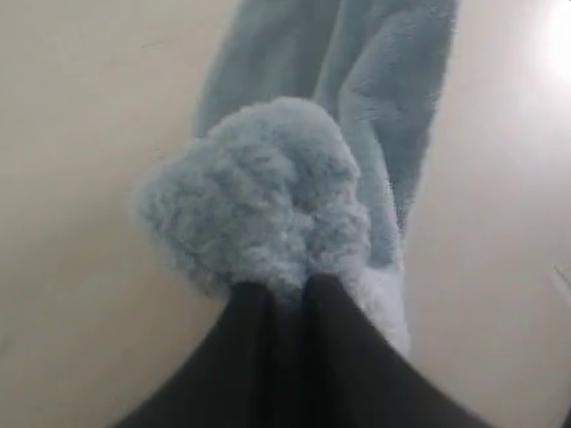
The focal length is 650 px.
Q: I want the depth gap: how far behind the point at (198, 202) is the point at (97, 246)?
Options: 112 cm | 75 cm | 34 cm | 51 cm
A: 34 cm
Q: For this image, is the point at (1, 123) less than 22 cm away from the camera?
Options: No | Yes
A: No
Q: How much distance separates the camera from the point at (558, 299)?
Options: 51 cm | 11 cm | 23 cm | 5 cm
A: 51 cm
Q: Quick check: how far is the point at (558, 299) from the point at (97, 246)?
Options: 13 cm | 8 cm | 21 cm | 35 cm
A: 35 cm
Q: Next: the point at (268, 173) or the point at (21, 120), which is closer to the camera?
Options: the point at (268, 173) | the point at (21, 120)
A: the point at (268, 173)
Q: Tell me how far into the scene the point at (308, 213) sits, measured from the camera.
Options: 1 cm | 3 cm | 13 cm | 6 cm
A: 13 cm
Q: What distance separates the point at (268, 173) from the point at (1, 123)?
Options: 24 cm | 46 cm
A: 46 cm
